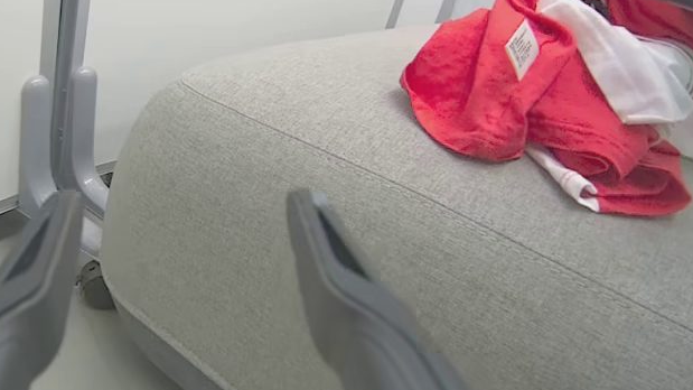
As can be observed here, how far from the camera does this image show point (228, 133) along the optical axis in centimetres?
40.4

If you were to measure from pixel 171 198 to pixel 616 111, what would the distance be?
0.31m

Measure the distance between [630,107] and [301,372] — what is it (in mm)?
272

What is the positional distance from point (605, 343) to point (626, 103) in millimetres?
152

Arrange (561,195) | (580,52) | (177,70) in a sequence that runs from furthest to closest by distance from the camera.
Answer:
(177,70)
(580,52)
(561,195)

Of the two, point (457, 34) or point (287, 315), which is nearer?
point (287, 315)

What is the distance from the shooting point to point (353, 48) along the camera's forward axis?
1.799ft

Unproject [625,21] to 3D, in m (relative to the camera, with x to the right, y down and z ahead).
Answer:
(0.184, -0.118, 0.418)

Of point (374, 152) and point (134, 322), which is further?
point (134, 322)

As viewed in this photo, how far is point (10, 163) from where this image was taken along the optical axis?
0.59 metres

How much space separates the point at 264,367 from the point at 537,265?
0.667ft

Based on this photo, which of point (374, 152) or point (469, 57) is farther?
point (469, 57)

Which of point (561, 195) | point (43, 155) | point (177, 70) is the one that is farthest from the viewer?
point (177, 70)

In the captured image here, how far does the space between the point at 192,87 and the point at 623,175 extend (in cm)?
30.2

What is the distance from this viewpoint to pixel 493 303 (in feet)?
1.11

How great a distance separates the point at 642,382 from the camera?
0.32m

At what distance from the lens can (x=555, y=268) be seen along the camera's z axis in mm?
336

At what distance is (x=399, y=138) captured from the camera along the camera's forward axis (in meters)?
0.40

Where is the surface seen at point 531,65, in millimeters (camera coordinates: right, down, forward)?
(116, -84, 389)

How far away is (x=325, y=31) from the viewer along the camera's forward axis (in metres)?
1.21

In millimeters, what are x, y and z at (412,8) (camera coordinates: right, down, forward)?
(168, -485, 1484)

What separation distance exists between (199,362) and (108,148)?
1.415ft

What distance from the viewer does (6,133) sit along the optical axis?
56.9cm
